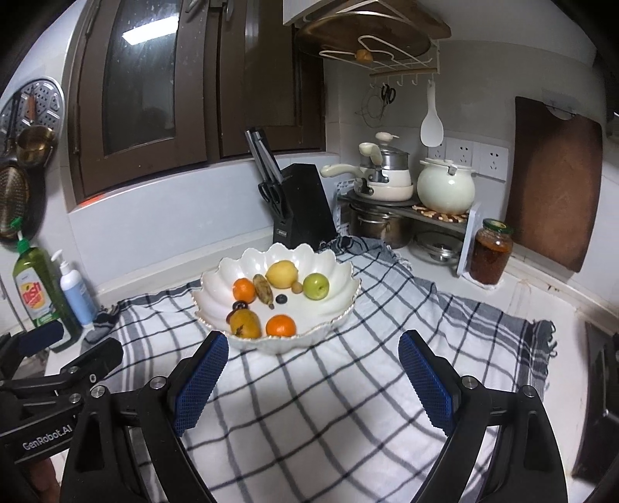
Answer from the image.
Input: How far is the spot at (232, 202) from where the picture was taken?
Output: around 56.1 cm
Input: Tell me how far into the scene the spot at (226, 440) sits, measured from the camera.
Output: around 21.3 cm
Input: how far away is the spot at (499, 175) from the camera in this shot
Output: around 46.1 cm
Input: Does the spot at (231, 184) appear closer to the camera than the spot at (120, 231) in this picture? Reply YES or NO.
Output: NO
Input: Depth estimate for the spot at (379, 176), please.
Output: around 58.0 cm
